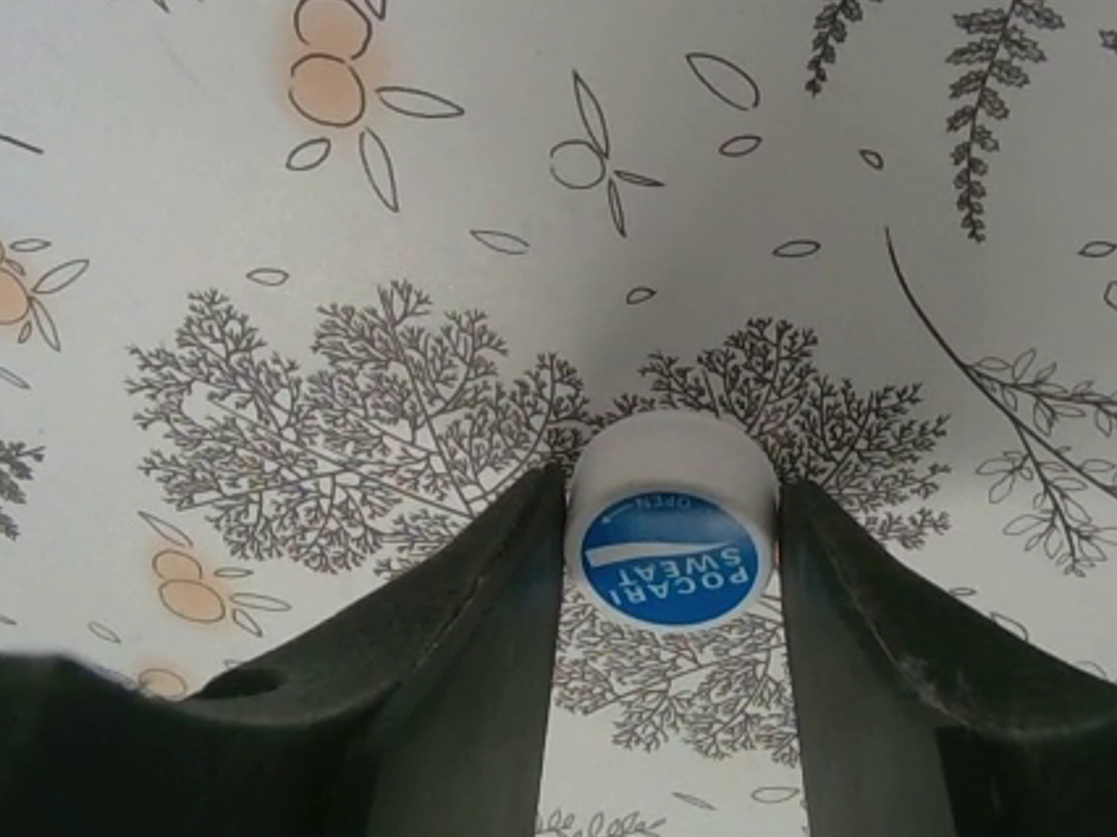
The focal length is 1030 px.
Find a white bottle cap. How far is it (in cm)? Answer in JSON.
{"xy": [672, 486], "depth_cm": 13.4}
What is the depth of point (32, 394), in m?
0.153
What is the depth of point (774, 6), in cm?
11.6
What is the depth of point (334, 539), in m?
0.164
